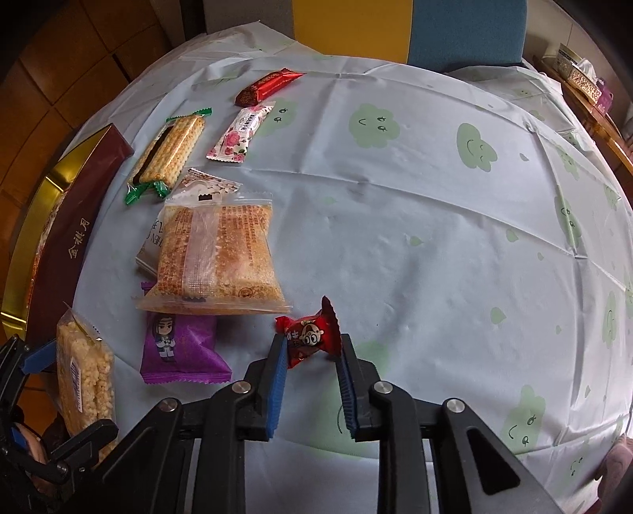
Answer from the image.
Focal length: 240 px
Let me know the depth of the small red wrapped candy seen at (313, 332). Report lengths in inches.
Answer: 4.2
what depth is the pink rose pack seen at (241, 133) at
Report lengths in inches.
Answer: 6.7
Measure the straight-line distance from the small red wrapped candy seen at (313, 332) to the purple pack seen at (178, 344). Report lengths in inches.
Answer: 2.6
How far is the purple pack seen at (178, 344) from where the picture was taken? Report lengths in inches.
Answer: 4.1
